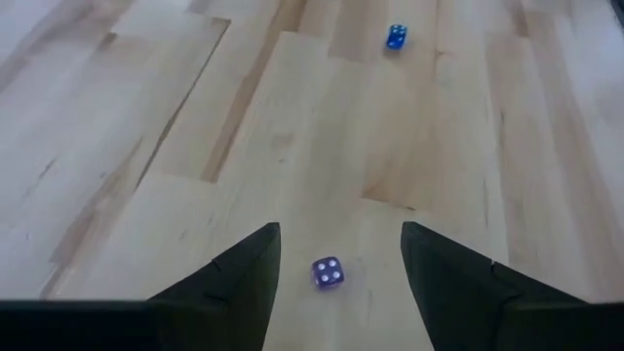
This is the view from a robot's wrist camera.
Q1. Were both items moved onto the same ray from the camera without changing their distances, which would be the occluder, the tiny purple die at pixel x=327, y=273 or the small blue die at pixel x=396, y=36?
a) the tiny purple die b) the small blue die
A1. a

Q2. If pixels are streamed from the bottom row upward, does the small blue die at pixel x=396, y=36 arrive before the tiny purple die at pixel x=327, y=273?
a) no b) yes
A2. a

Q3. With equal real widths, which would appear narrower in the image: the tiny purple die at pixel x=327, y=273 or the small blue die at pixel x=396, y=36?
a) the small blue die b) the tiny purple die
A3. a

